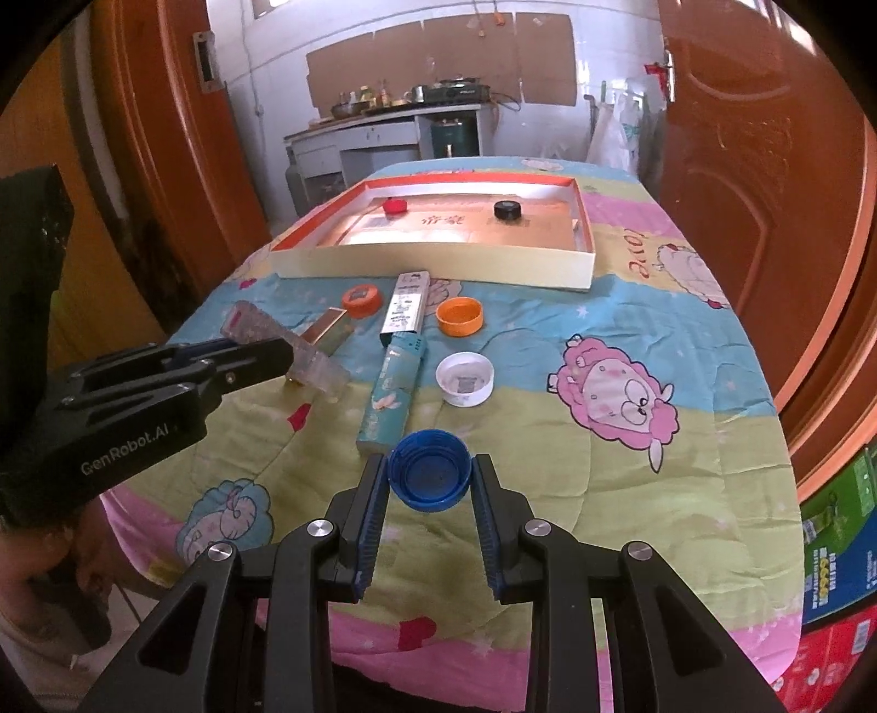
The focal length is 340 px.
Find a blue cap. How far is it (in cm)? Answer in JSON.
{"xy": [430, 476], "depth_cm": 11.9}
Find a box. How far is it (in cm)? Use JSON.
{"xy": [330, 331], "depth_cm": 22.0}
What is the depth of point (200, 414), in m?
0.089
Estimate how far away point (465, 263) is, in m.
0.251
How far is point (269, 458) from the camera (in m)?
0.172
